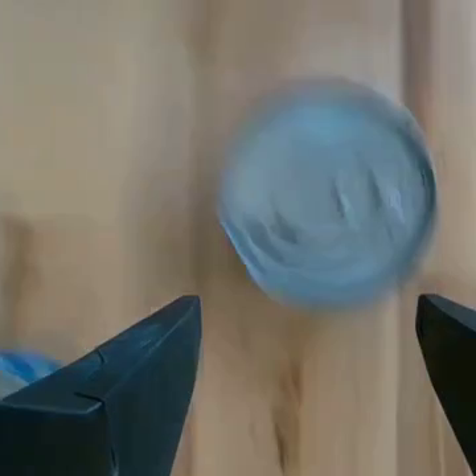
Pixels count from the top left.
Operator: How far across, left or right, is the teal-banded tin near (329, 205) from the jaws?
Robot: right 0.011 metres
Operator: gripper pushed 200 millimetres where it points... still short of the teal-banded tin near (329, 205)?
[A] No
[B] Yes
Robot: A
